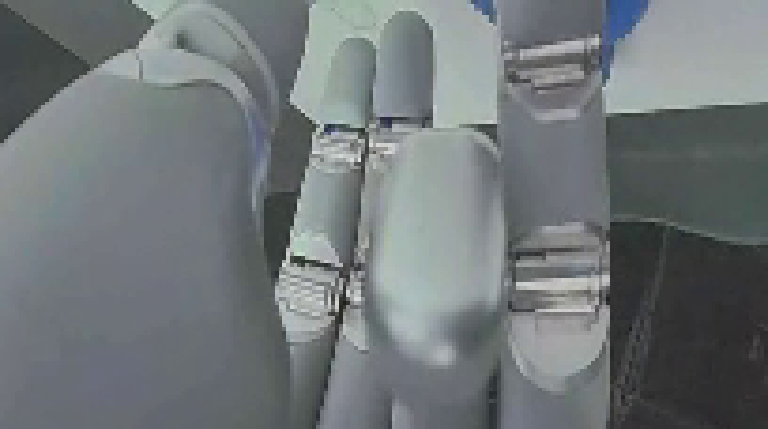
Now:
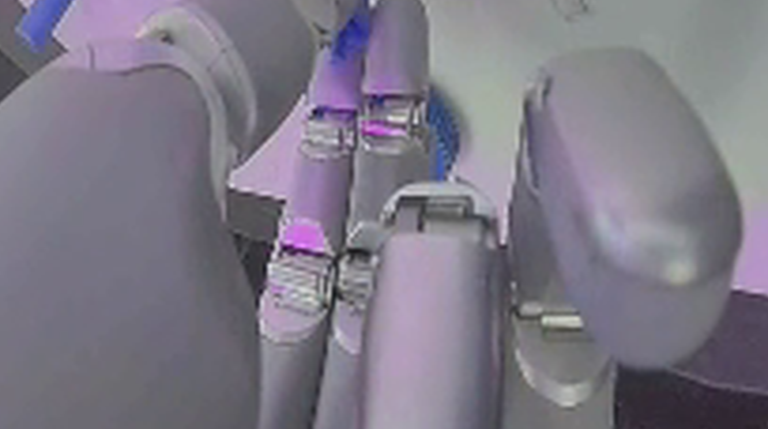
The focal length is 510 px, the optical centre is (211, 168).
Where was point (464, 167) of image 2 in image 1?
out of view
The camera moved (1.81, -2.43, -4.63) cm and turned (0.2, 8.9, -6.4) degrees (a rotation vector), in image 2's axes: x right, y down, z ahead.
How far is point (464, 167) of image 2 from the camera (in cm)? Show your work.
Same point in image 1: out of view, so can't triangulate
Depth ~ 17.3 cm
